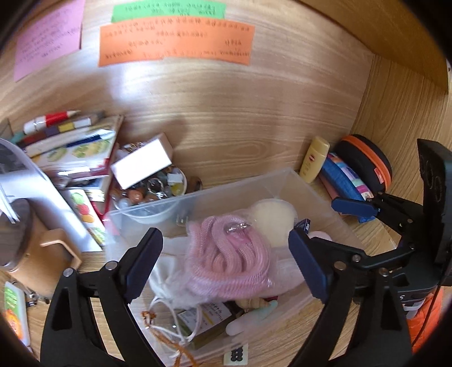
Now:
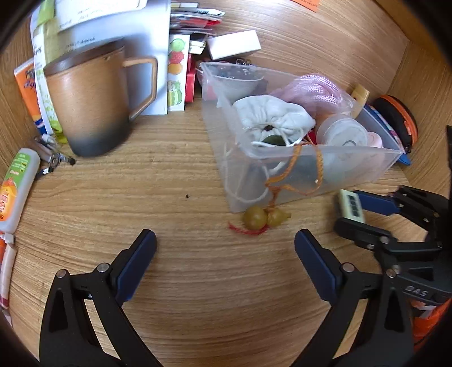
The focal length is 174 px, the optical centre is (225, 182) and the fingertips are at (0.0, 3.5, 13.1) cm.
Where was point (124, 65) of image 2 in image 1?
[42, 246]
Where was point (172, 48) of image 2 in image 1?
[76, 202]
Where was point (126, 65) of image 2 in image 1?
[44, 246]
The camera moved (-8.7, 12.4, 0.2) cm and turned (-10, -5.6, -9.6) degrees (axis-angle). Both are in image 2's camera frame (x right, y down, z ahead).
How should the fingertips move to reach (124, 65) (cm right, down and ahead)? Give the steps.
In image 1: (42, 246)
Lens distortion: too large to triangulate
Depth by eye ≈ 11.3 cm
Right of the camera ≈ -9.4 cm
Down from the camera ≈ -10.9 cm
Offset = (right, down, depth) - fingertips = (-9.4, -10.9, 11.3) - (0.0, 3.5, 13.1) = (-9.4, -14.4, -1.8) cm
Between the fingers? no
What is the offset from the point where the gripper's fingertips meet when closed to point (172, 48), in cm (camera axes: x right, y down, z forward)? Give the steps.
In image 1: (76, 202)
Lens distortion: too large to triangulate
Depth by eye ≈ 14.8 cm
Right of the camera ≈ -6.1 cm
Down from the camera ≈ -15.4 cm
Offset = (right, down, depth) - fingertips = (-6.1, -15.4, 14.8) - (0.0, 3.5, 13.1) = (-6.1, -18.9, 1.7) cm
Between the fingers? no
